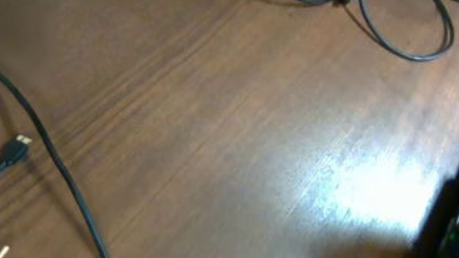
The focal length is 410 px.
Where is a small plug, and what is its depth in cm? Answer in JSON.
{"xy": [15, 149], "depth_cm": 33.8}
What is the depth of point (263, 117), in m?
0.424
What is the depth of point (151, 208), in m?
0.358
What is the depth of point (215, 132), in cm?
40.1
